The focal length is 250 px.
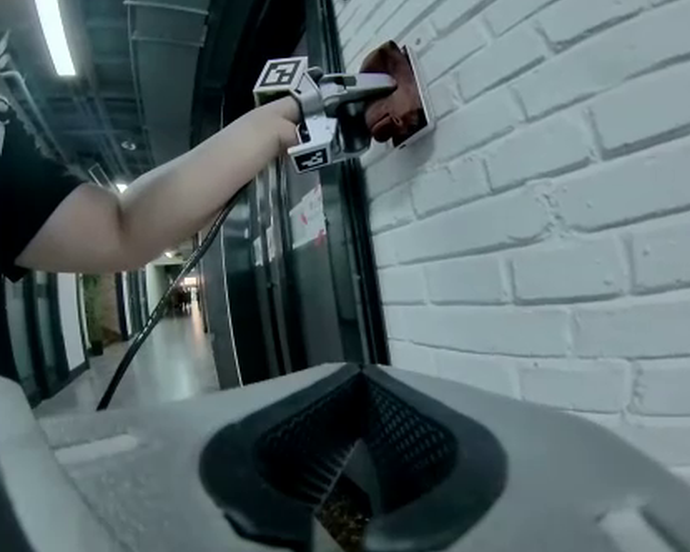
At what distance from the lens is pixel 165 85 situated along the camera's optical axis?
1688 millimetres

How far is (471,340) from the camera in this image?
30.8cm

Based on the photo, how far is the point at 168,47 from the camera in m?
1.294

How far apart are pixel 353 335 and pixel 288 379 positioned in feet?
1.222

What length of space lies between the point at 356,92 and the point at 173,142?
11.602ft

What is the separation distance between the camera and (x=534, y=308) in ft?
0.768

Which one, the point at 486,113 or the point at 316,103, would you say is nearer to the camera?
the point at 486,113

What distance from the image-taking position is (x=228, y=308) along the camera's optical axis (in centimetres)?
203.0

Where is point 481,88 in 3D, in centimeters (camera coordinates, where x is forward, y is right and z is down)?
(22.9, 16.7, -22.6)

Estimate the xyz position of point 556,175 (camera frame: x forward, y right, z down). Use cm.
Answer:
(19.0, 21.3, -9.4)

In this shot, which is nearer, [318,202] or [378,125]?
[378,125]

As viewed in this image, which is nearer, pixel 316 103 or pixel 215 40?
pixel 316 103

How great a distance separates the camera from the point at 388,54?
266 millimetres

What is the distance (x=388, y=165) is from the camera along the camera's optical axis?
0.390m

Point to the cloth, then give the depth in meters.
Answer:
[398,97], 0.285 meters

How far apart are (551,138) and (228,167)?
1.199ft

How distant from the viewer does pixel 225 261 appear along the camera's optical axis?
2.067m

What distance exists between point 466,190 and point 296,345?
123.9cm
